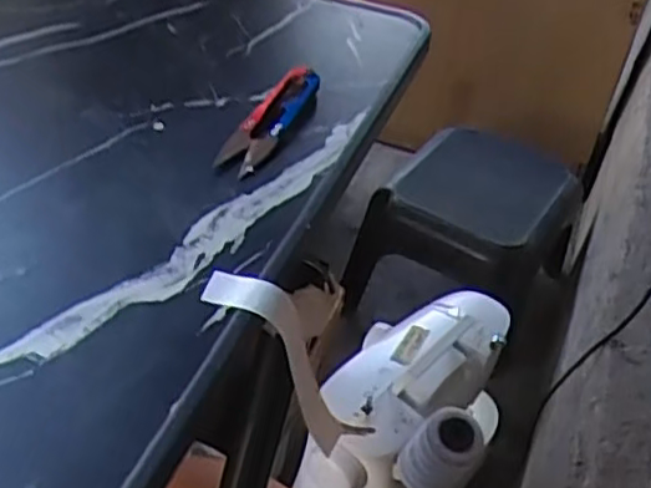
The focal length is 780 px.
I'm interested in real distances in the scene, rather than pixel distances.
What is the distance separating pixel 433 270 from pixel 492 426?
28.2 cm

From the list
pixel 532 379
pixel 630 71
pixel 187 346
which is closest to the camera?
pixel 187 346

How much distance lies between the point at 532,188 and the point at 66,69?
3.048ft

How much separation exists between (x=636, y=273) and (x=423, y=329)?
0.841 ft

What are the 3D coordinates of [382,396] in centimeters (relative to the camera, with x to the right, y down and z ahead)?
(6.3, 16.8, 86.1)

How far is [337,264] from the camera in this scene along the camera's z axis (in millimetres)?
1539

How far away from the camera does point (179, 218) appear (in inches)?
14.01

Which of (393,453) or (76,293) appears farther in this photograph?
(393,453)

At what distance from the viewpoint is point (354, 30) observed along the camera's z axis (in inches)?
20.58

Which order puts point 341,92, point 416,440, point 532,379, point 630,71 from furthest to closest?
1. point 630,71
2. point 532,379
3. point 416,440
4. point 341,92

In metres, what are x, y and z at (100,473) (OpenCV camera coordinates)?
(-0.074, 0.076, 0.253)

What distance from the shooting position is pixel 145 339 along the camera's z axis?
29.9 centimetres

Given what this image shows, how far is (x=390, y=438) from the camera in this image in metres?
0.816

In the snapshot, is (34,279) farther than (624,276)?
No

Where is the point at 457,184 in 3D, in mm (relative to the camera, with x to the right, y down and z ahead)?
(203, -91, 1214)

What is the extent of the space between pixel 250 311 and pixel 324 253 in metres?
1.219

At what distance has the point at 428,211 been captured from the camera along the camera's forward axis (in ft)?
3.952

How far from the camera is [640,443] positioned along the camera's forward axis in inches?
29.40

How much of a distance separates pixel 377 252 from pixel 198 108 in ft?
3.071

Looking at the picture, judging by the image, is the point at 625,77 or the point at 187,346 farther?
the point at 625,77

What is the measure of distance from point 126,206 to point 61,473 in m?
0.146

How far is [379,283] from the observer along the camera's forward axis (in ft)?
4.585

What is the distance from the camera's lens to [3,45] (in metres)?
0.468
